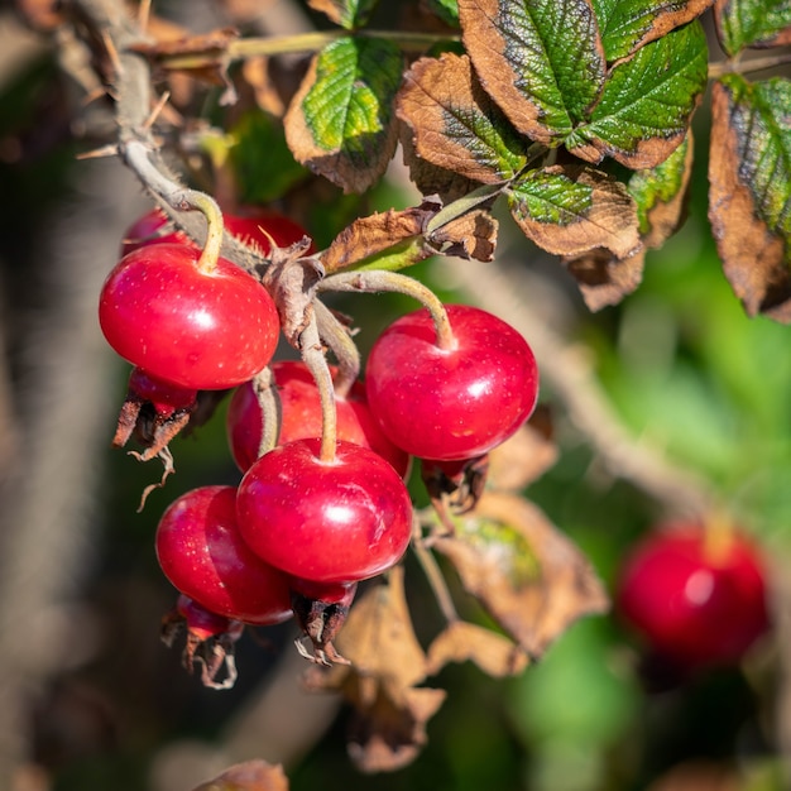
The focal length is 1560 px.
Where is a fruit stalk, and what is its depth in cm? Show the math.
Position in the image: (397, 287)
Edges: (339, 272), (449, 321)
Apparent span = sqrt((449 - 339)^2 + (321 - 272)^2) = 120 px
Real span: about 1.5 cm
Depth = focal length * real span / apparent span = 1560 * 1.5 / 120 = 19.5 cm
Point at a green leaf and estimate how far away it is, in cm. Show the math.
Position in the image: (348, 111)
Edges: (332, 181), (363, 38)
Apparent span = sqrt((363 - 332)^2 + (181 - 38)^2) = 146 px
Real span: about 2.0 cm
Depth = focal length * real span / apparent span = 1560 * 2.0 / 146 = 21.4 cm
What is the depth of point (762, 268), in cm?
21.3
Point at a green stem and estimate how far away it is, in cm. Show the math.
Position in the image: (324, 387)
Edges: (312, 312), (332, 461)
Apparent span = sqrt((332 - 312)^2 + (461 - 312)^2) = 150 px
Real span: about 1.8 cm
Depth = focal length * real span / apparent span = 1560 * 1.8 / 150 = 18.7 cm
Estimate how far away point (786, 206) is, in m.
0.21
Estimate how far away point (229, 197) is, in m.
0.25
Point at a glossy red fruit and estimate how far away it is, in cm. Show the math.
Position in the image: (234, 224)
Edges: (124, 234), (303, 229)
Apparent span = sqrt((303 - 124)^2 + (234 - 229)^2) = 179 px
Real span: about 2.6 cm
Depth = focal length * real span / apparent span = 1560 * 2.6 / 179 = 22.7 cm
